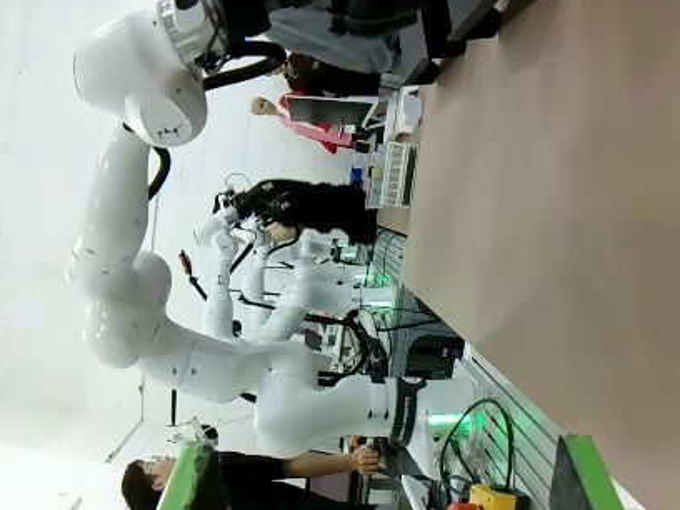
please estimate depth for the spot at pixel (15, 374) The spot at pixel (15, 374) appears at a camera distance of 453.8 cm.
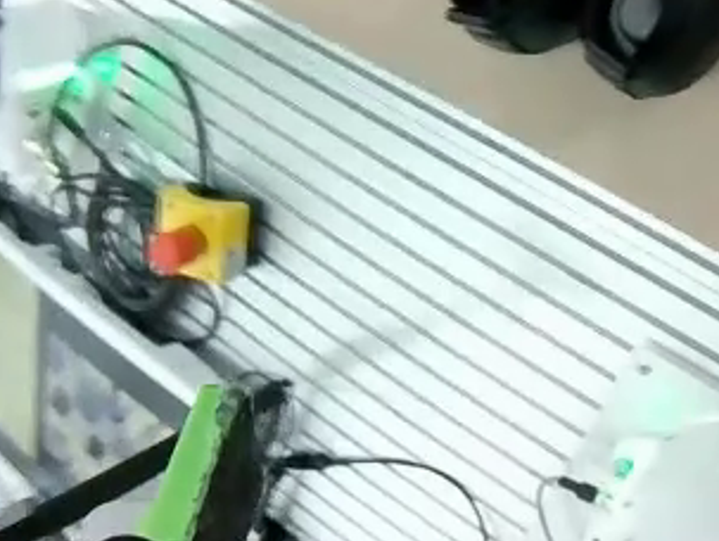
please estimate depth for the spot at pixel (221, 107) The spot at pixel (221, 107) appears at a camera distance of 80.1 cm.
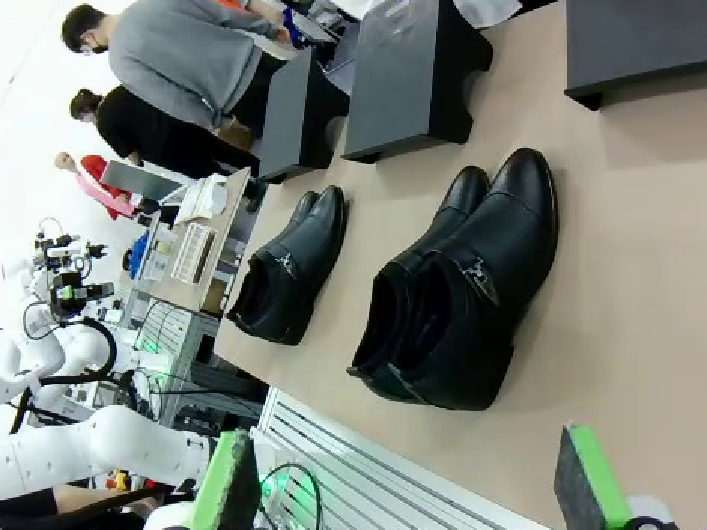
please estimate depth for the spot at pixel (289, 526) The spot at pixel (289, 526) appears at a camera distance of 95.3 cm.
